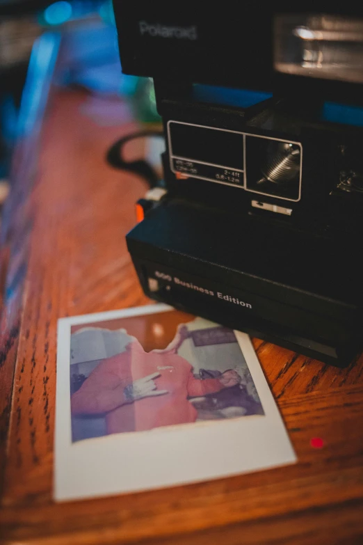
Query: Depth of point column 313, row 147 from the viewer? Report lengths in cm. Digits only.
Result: 30.4
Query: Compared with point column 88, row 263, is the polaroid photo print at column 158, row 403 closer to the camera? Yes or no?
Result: Yes.
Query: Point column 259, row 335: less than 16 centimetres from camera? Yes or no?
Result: No.
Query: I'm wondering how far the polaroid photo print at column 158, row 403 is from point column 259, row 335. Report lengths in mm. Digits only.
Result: 53
